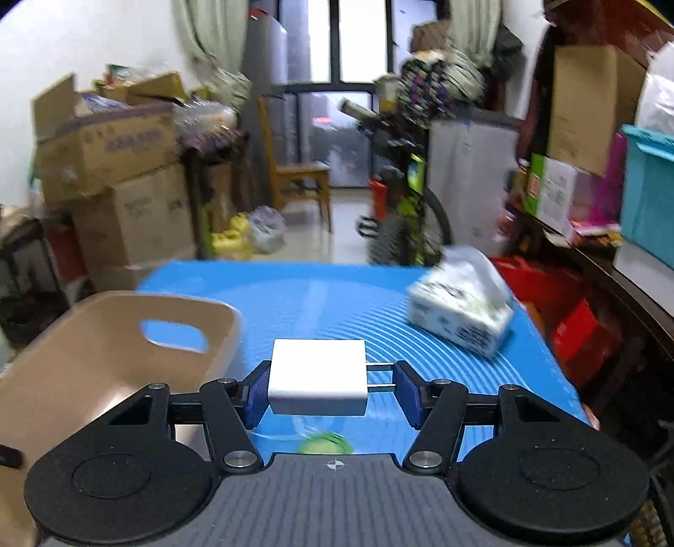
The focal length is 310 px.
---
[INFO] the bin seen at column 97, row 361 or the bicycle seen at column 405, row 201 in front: The bin
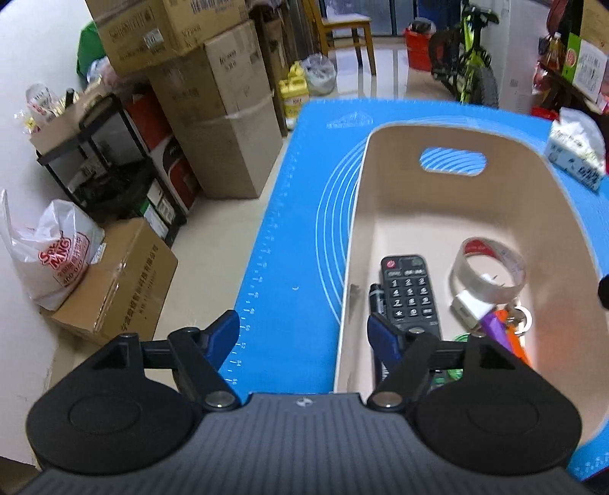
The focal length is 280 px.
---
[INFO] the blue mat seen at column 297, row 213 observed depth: 37 centimetres
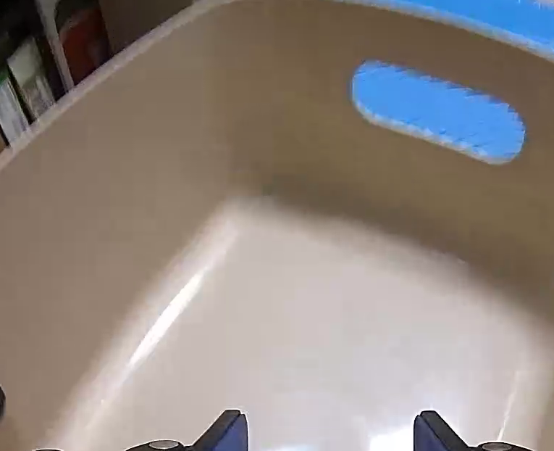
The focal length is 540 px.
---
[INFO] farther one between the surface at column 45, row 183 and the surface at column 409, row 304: The surface at column 409, row 304
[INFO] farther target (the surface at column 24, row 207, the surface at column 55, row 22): The surface at column 55, row 22
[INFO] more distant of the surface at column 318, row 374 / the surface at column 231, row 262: The surface at column 231, row 262
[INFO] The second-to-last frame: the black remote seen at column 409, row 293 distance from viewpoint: 25 centimetres
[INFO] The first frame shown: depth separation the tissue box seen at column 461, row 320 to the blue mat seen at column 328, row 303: 11 centimetres
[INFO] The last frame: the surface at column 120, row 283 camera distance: 24 centimetres
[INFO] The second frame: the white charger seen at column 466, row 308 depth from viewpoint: 23 centimetres
